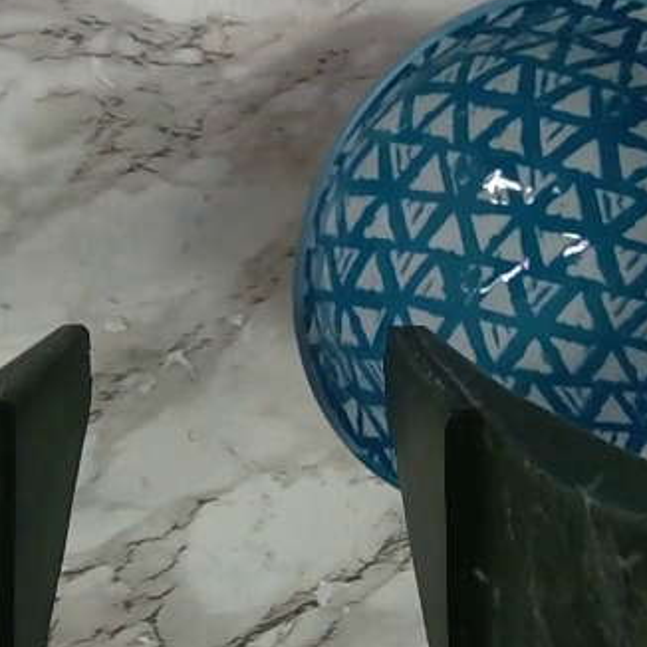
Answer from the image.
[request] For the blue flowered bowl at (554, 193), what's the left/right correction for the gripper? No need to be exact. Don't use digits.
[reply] eighty-three millimetres right
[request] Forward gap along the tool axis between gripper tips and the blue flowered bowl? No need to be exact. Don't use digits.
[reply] sixty millimetres
